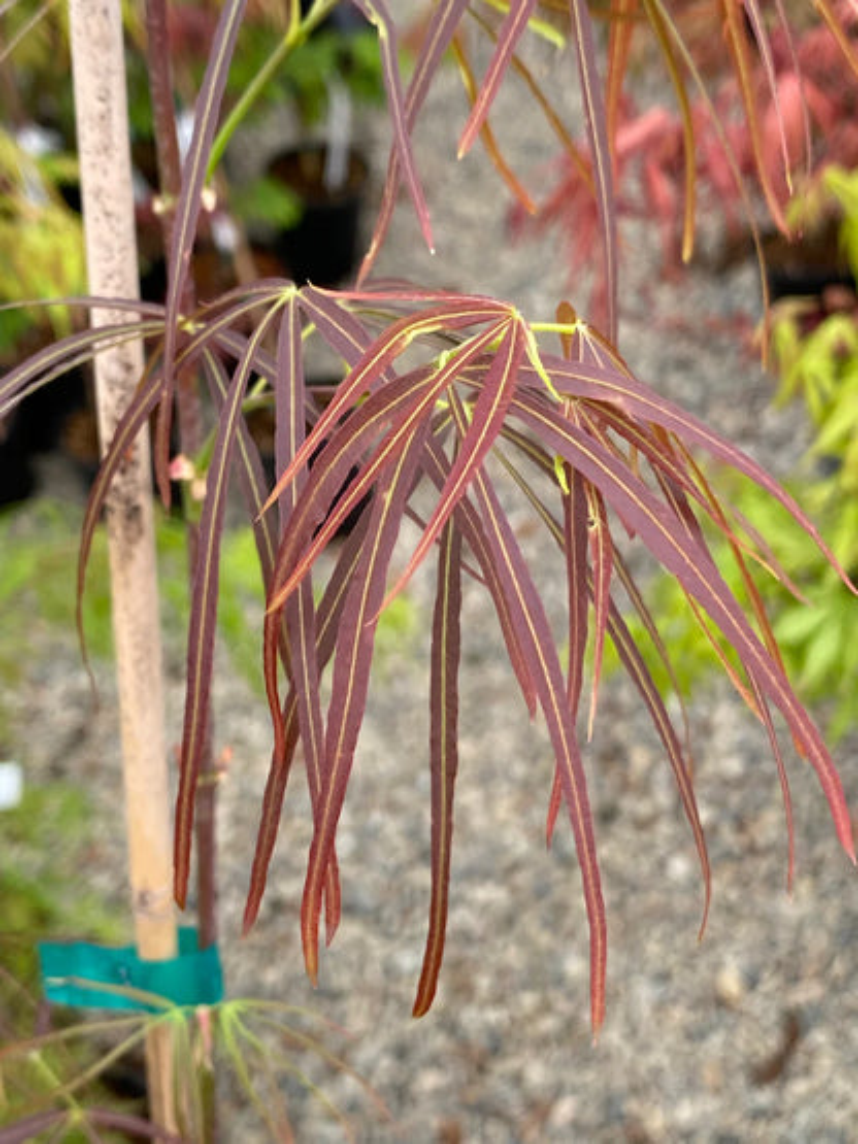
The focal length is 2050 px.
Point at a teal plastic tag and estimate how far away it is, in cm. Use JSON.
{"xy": [130, 976], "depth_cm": 49.3}
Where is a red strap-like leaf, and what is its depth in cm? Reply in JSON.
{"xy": [355, 675], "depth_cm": 34.1}
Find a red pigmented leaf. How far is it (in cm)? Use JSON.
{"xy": [551, 708], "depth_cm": 33.9}
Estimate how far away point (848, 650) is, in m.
0.68
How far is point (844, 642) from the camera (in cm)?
68.3
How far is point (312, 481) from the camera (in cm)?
34.6
